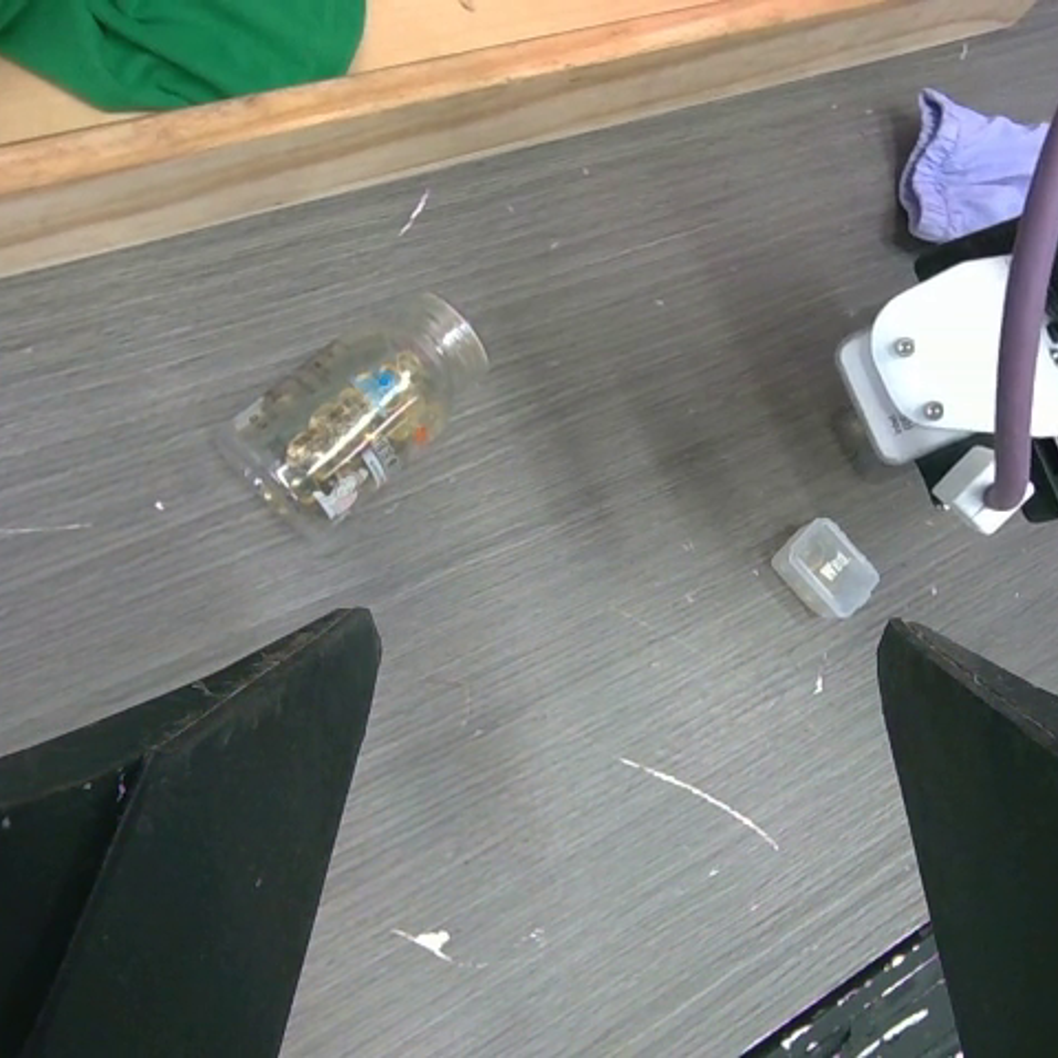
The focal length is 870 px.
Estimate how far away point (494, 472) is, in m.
0.36
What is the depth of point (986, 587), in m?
0.42
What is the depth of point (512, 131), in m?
0.37
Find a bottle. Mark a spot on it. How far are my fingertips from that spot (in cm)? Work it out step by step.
Where the fingertips would meet: at (624, 631), depth ≈ 14.9 cm
Bottle: at (336, 428), depth ≈ 29.2 cm
Ahead = object depth - fingertip depth = 29.2 - 14.9 = 14.3 cm
Right of the fingertips ≈ -10.0 cm
Down from the fingertips ≈ -5.2 cm
Total distance = √(ahead² + right² + down²) = √(14.3² + (-10.0)² + (-5.2)²) = 18.2 cm
